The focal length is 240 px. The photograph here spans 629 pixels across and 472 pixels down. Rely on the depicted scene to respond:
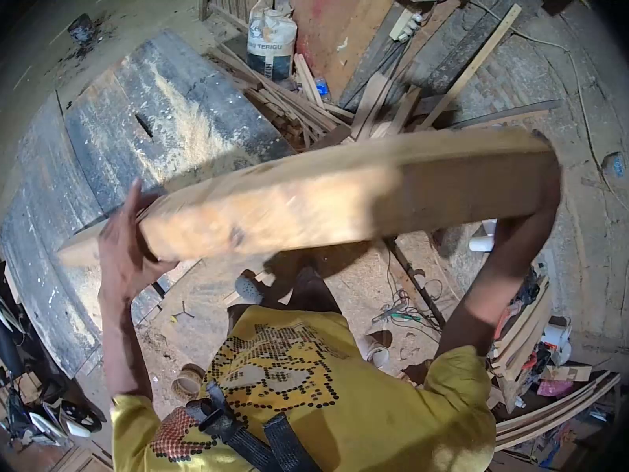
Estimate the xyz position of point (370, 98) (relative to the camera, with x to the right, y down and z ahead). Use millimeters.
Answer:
(318, -752, 1146)

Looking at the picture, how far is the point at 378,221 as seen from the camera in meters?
0.199

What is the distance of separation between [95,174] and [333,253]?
1313 mm

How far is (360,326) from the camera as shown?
5.002 feet

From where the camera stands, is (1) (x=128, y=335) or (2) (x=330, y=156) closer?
(2) (x=330, y=156)

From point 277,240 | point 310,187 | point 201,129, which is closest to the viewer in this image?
point 310,187

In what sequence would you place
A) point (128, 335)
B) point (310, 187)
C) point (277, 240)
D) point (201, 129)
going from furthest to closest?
point (201, 129) > point (128, 335) > point (277, 240) > point (310, 187)

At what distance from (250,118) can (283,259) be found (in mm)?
910

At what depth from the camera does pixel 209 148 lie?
609 mm

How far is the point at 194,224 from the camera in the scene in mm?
227

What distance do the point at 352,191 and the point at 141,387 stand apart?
426 mm

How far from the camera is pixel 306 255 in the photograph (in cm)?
144.7

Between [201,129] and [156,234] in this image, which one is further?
[201,129]

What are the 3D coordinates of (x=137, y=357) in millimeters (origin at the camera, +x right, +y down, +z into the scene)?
(-281, 201, 275)

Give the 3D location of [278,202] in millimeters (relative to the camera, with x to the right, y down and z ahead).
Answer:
(-30, -28, 198)

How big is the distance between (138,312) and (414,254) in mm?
1636

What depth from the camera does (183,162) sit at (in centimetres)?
59.3

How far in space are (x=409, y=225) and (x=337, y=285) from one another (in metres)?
1.344

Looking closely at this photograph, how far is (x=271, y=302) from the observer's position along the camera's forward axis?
56.93 inches

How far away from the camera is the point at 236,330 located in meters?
0.467

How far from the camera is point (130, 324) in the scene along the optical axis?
0.269m

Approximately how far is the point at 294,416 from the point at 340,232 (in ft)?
0.619
